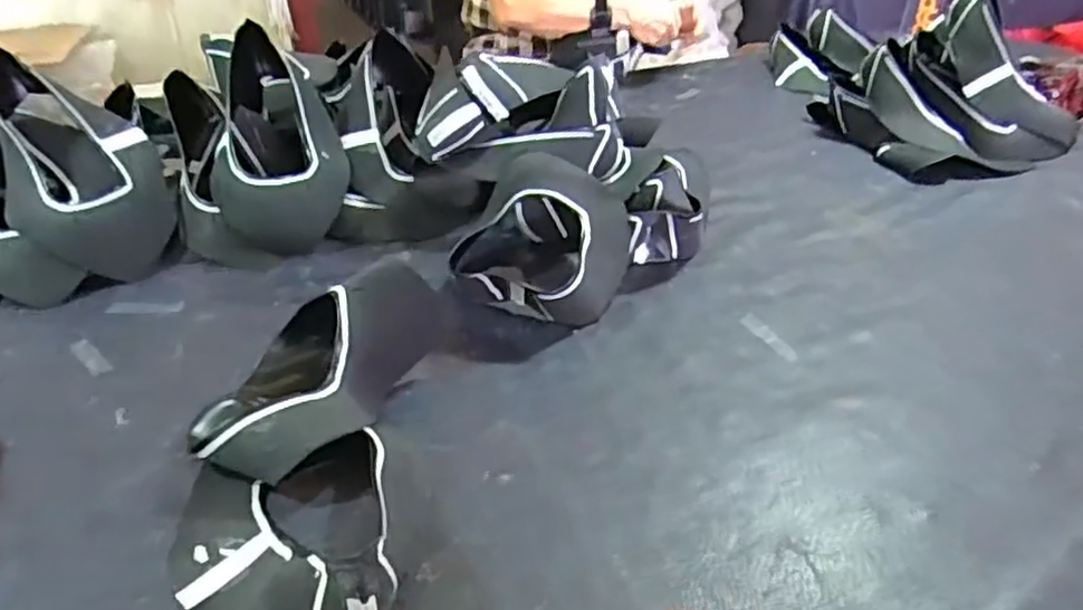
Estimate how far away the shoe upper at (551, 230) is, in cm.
75.3
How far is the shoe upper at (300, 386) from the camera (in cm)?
57.8
